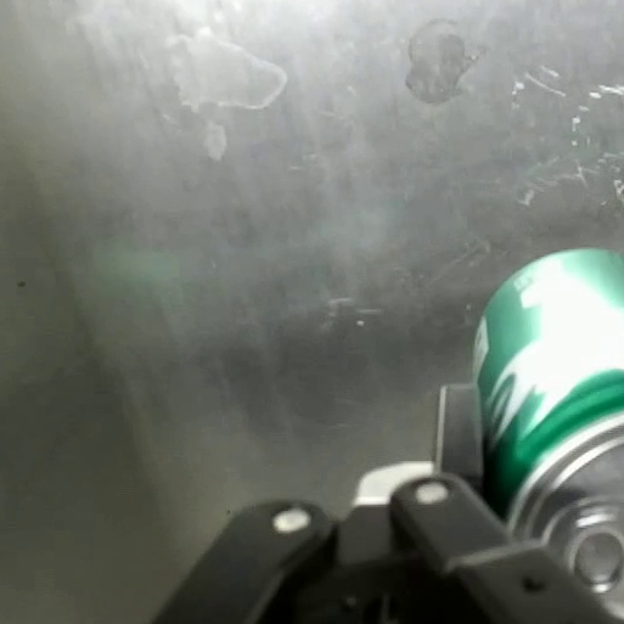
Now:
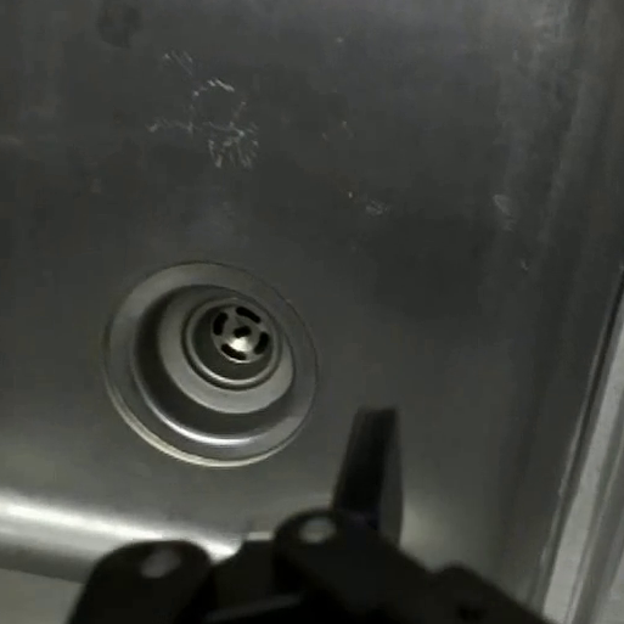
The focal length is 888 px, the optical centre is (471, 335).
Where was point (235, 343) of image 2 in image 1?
out of view
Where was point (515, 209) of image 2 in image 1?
out of view
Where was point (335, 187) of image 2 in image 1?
out of view
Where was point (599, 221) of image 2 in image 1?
out of view
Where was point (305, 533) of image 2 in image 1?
on the gripper
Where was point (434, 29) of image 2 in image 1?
out of view
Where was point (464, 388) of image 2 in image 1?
out of view
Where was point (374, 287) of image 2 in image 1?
out of view
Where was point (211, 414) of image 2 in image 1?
out of view
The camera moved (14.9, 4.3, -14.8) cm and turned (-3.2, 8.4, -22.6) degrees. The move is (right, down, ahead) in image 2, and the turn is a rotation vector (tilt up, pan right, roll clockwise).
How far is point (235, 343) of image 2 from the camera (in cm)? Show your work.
Match in image 1: out of view, so can't triangulate
Depth by eye ≈ 52.0 cm
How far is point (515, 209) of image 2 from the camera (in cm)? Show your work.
Match in image 1: out of view, so can't triangulate
Depth by eye ≈ 42.9 cm
